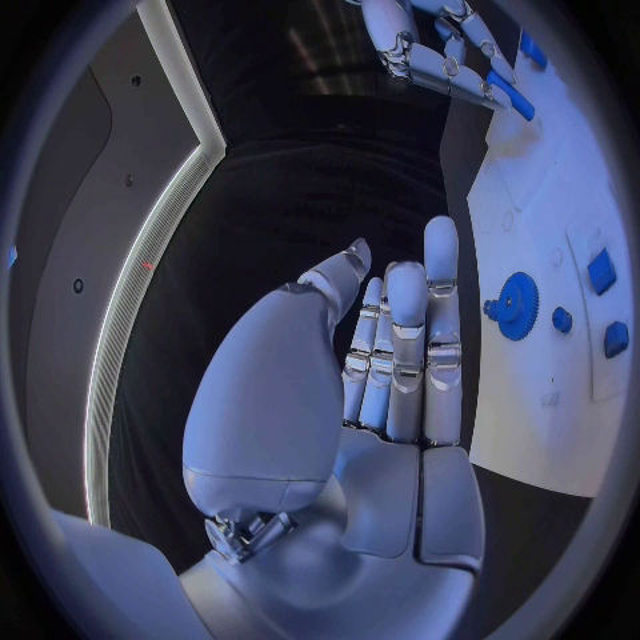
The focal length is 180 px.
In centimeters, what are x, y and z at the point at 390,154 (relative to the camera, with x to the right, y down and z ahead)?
(38.8, -77.7, 83.8)

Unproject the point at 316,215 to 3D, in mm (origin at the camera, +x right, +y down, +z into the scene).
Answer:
(-28, -401, 799)

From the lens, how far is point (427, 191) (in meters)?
0.746

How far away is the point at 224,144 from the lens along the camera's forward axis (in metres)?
1.107

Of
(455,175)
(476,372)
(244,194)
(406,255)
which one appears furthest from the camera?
(244,194)

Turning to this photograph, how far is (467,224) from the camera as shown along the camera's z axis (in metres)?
0.292

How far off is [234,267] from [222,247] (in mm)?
165

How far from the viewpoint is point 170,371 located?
28.94 inches

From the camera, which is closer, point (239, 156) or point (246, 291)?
point (246, 291)

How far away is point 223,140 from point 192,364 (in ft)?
4.664

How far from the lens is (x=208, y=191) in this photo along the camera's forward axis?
1.053 metres

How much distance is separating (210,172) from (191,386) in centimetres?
132.1

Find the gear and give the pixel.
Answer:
(518,304)

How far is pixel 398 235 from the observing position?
2.329 feet

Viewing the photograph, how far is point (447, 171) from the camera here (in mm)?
390

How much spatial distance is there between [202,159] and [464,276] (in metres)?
1.760

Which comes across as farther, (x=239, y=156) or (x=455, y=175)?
(x=239, y=156)

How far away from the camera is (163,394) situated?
707 mm
